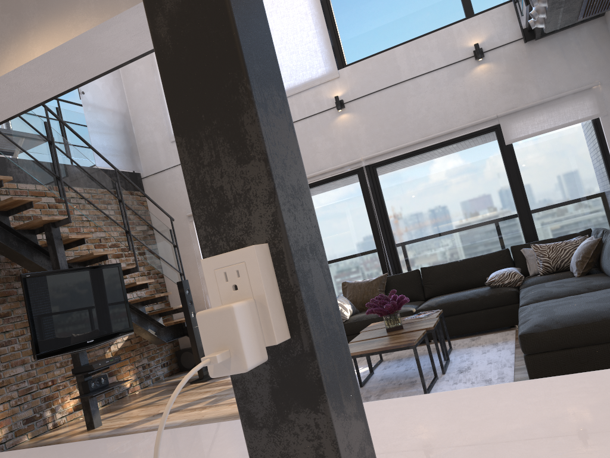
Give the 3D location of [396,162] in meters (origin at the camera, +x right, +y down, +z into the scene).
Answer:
(1.12, -0.91, 6.46)

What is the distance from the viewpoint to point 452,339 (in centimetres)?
505

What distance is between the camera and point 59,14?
7.83 ft

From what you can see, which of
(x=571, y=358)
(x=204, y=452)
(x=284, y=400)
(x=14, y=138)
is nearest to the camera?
(x=284, y=400)

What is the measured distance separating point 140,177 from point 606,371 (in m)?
7.63

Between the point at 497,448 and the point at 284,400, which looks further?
the point at 497,448

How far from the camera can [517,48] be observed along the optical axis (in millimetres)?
5830

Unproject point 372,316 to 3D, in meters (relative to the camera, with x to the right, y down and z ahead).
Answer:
(0.68, 0.80, 5.33)

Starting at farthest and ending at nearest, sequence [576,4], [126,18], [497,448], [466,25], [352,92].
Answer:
[352,92] → [466,25] → [576,4] → [126,18] → [497,448]

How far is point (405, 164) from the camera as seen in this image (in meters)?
6.42

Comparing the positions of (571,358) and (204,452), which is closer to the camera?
(204,452)

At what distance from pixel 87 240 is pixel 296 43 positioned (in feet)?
11.9

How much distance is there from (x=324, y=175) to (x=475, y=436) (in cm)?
612

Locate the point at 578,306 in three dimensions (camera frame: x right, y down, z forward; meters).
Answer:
(1.60, 0.41, 3.09)

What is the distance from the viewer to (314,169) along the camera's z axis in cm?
678

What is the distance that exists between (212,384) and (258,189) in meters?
5.60

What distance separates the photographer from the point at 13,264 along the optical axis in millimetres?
5533

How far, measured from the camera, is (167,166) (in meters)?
7.63

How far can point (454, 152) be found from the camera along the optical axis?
20.3 ft

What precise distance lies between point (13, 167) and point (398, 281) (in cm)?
444

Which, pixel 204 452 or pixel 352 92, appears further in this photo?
pixel 352 92

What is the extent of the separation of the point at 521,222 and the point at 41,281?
16.2 ft

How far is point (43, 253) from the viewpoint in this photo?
533 cm
